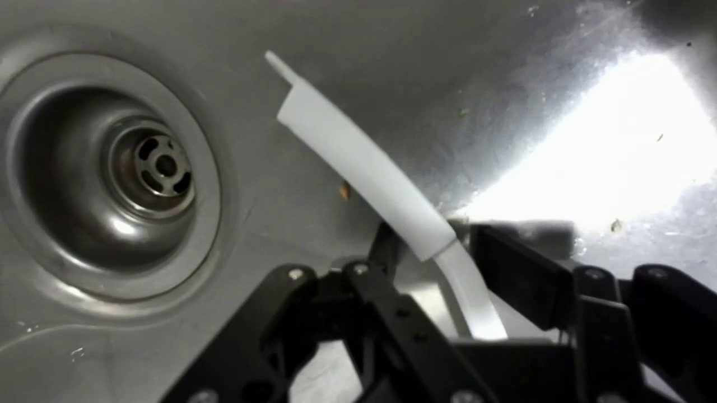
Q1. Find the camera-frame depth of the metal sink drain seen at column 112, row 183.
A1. 19.1 centimetres

